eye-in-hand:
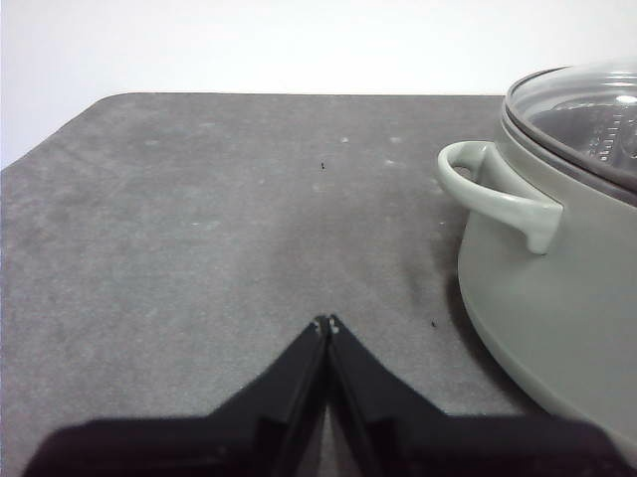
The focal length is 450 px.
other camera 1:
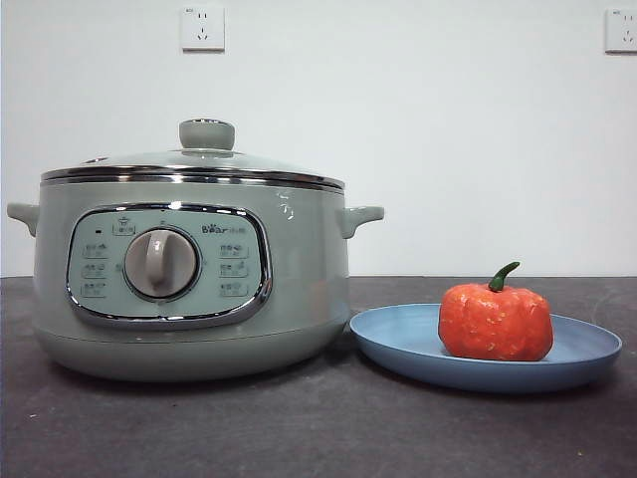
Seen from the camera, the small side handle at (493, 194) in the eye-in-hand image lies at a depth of 19.1 centimetres.
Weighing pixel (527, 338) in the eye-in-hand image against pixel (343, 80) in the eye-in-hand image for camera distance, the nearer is pixel (527, 338) in the eye-in-hand image.
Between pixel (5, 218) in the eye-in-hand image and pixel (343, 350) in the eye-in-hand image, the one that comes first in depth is pixel (343, 350) in the eye-in-hand image.
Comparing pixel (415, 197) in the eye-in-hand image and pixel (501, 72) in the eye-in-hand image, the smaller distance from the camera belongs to pixel (415, 197) in the eye-in-hand image.
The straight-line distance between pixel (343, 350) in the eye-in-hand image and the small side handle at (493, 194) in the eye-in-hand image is 11.7 centimetres.
